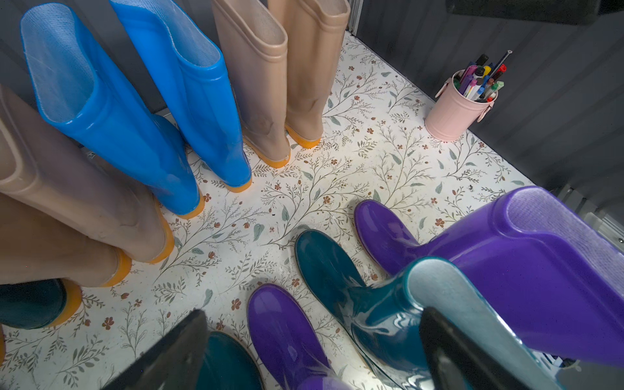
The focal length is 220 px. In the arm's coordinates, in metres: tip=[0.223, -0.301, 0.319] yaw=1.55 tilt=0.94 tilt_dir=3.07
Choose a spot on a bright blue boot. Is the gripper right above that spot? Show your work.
Bright blue boot: at (183, 58)
Where the gripper would land: (299, 315)
Gap right in the picture ≈ -0.119 m
Gap up in the picture ≈ 0.204 m
Picture right, in the arm's axes = (cos(yaw), sin(yaw)) = (cos(1.55), sin(1.55)) = (0.021, 1.000)
Picture up, in the arm's axes = (-sin(yaw), cos(yaw)) = (-1.000, 0.021)
Move = gap right * picture right + gap up * picture up = -0.119 * (0.021, 1.000) + 0.204 * (-1.000, 0.021) = (-0.206, -0.115) m
Goal = tip + move = (0.223, -0.301) + (-0.206, -0.115) = (0.017, -0.416) m
Distance to move = sqrt((-0.206)^2 + (-0.115)^2) = 0.236 m
Lined up (within 0.02 m)? 0.236 >= 0.02, so no
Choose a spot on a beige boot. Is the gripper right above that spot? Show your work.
Beige boot: at (252, 35)
Where the gripper would land: (299, 315)
Gap right in the picture ≈ -0.061 m
Gap up in the picture ≈ 0.252 m
Picture right, in the arm's axes = (cos(yaw), sin(yaw)) = (cos(1.55), sin(1.55)) = (0.021, 1.000)
Picture up, in the arm's axes = (-sin(yaw), cos(yaw)) = (-1.000, 0.021)
Move = gap right * picture right + gap up * picture up = -0.061 * (0.021, 1.000) + 0.252 * (-1.000, 0.021) = (-0.253, -0.056) m
Goal = tip + move = (0.223, -0.301) + (-0.253, -0.056) = (-0.030, -0.357) m
Distance to move = sqrt((-0.253)^2 + (-0.056)^2) = 0.259 m
Lined up (within 0.02 m)? 0.259 >= 0.02, so no
